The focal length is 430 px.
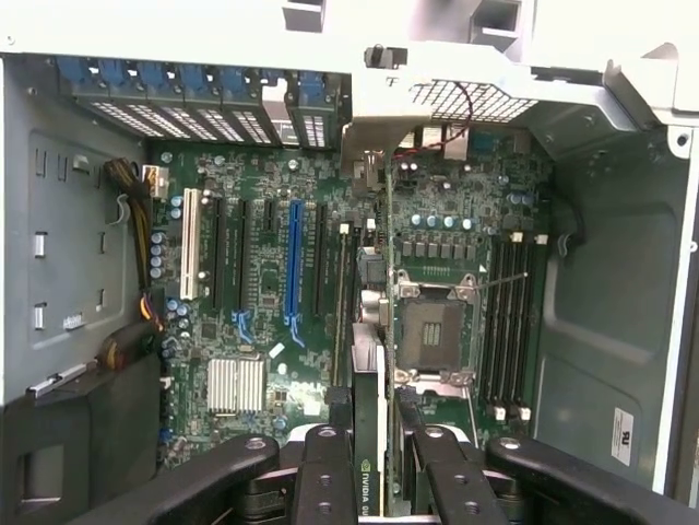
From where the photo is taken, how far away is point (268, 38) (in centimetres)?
19.1

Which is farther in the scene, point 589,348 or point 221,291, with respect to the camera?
point 221,291

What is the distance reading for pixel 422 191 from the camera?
346mm

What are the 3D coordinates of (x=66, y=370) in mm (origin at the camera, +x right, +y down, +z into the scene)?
(-167, 60, 251)

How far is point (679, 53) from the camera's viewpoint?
0.201m

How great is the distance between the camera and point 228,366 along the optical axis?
13.64 inches

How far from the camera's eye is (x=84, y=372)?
0.264m

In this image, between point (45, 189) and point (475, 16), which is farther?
point (475, 16)

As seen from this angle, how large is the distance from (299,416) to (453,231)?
7.75 inches

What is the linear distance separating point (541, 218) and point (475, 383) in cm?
14.6

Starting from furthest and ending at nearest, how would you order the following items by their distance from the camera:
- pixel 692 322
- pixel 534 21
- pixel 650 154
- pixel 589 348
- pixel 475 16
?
pixel 534 21 → pixel 475 16 → pixel 589 348 → pixel 650 154 → pixel 692 322

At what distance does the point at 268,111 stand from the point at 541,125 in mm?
176

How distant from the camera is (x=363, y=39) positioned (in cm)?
19.3

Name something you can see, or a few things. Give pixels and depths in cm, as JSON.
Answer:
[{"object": "empty CPU socket", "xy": [435, 326], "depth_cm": 35.2}, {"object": "gpu", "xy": [369, 438], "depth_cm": 13.3}]

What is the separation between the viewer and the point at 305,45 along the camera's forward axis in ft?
0.630

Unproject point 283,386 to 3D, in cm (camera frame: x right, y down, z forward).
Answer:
(-5.3, 9.7, 35.2)

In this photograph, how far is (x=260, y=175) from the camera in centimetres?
34.2

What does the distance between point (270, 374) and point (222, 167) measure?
6.71 inches
